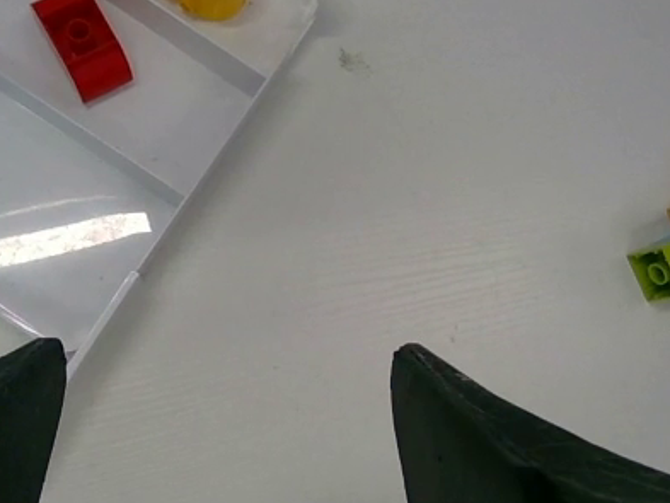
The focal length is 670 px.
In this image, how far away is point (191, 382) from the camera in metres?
0.357

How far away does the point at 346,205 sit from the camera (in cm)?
39.6

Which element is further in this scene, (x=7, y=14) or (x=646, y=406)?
(x=646, y=406)

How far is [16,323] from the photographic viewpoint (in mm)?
333

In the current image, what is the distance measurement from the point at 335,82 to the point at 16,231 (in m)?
0.203

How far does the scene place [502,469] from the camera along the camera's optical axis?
8.6 centimetres

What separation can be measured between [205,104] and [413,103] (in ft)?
0.415

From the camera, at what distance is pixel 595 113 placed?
1.465ft

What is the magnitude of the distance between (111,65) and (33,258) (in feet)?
0.370

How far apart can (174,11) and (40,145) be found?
11.1cm

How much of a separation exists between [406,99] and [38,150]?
0.218 meters

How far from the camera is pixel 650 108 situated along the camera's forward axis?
0.457m

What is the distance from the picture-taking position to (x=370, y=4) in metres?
0.421

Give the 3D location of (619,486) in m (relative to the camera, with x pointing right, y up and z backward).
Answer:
(0.031, -0.026, -0.075)

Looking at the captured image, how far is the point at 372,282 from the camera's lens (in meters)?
0.392

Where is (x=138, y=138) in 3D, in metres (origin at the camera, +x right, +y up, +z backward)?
(-0.110, 0.063, -0.367)

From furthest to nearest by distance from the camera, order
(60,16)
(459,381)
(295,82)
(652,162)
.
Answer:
(652,162) → (295,82) → (60,16) → (459,381)

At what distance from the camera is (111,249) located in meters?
0.353

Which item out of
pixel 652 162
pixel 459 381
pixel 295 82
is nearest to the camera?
pixel 459 381

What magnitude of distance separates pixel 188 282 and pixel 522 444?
0.966ft

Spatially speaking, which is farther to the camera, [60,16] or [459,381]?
[60,16]

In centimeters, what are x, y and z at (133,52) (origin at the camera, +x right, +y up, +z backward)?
(-11.5, 11.4, -37.4)

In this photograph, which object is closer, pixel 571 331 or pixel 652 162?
pixel 571 331
